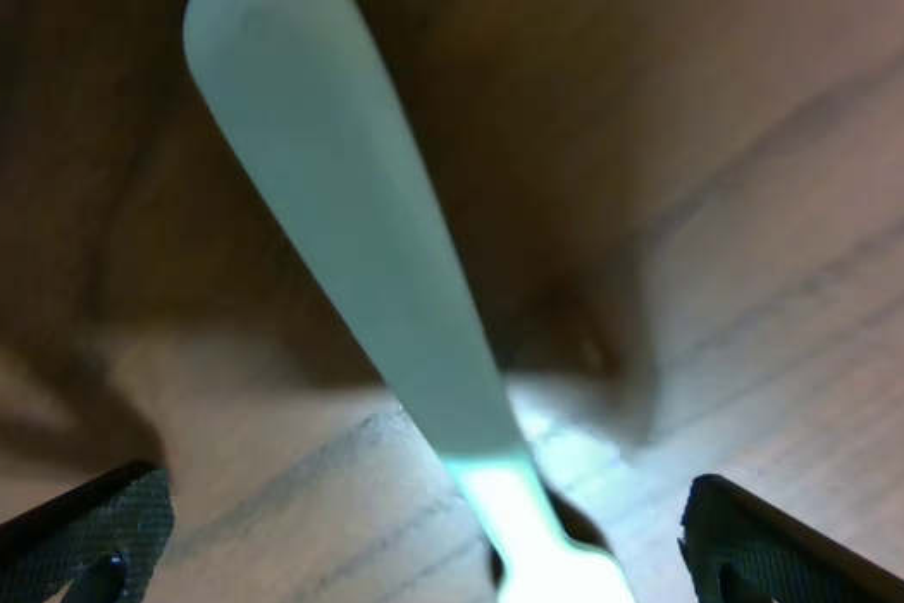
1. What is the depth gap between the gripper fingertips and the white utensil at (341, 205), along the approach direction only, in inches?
around 0.2in
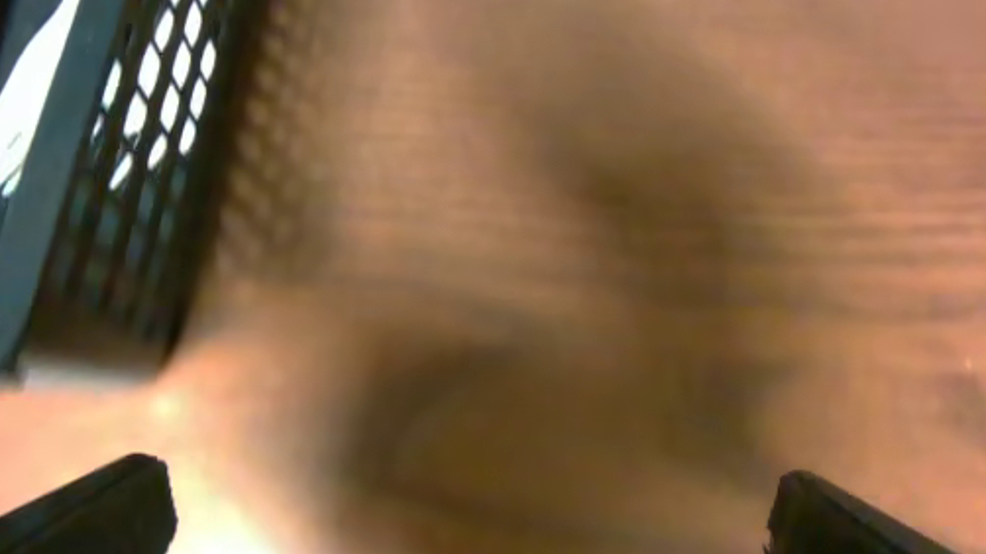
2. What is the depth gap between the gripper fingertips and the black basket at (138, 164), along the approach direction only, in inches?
around 2.5in
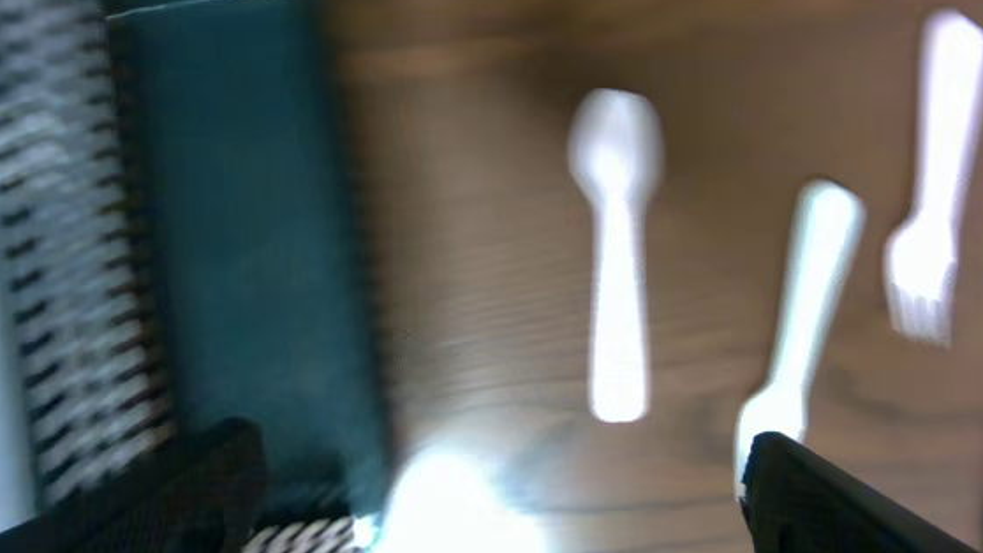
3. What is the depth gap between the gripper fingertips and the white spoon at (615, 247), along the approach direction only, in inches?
around 7.6in
